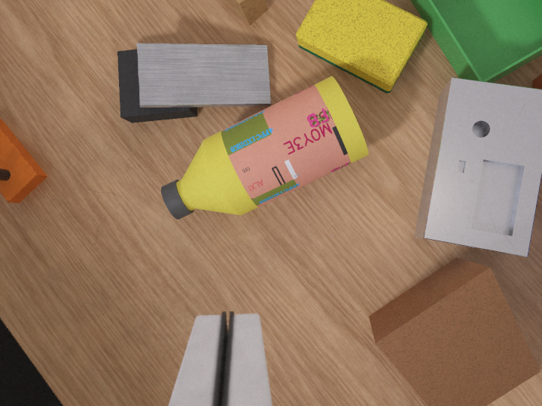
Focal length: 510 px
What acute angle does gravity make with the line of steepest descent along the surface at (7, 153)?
90°
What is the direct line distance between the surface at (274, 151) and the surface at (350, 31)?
121 millimeters
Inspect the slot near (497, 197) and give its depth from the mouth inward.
8 millimeters
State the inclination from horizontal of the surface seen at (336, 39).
0°
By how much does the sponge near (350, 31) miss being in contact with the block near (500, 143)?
36 millimeters
